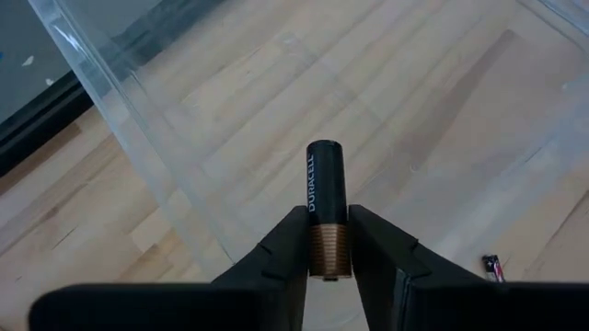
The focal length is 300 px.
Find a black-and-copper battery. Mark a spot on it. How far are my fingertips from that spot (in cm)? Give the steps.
Where the fingertips would meet: pixel (324, 220), depth ≈ 11.0 cm
Black-and-copper battery: pixel (327, 211), depth ≈ 9.9 cm
Ahead = object depth - fingertip depth = 9.9 - 11.0 = -1.1 cm
Right of the fingertips ≈ 0.0 cm
Down from the fingertips ≈ -0.5 cm
Total distance = √(ahead² + right² + down²) = √((-1.1)² + 0.0² + (-0.5)²) = 1.2 cm
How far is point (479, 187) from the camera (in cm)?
25.3
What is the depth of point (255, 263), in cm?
6.4
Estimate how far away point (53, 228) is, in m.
0.26
